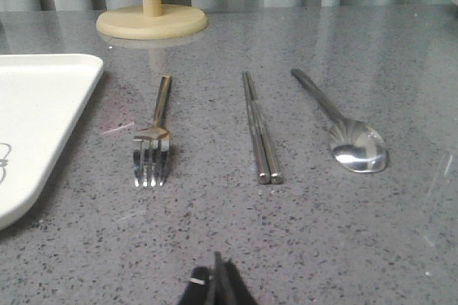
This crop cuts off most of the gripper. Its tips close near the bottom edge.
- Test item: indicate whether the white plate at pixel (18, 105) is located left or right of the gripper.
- Left, no doubt.
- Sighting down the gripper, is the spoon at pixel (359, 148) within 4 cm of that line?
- No.
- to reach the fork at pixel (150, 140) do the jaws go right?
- No.
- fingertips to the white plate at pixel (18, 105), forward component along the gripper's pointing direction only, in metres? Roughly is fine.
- Around 0.24 m to go.
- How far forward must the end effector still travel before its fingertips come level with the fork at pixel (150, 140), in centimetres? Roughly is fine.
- Roughly 16 cm ahead of the tips.
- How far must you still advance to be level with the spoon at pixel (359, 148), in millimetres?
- Looks like 166 mm.
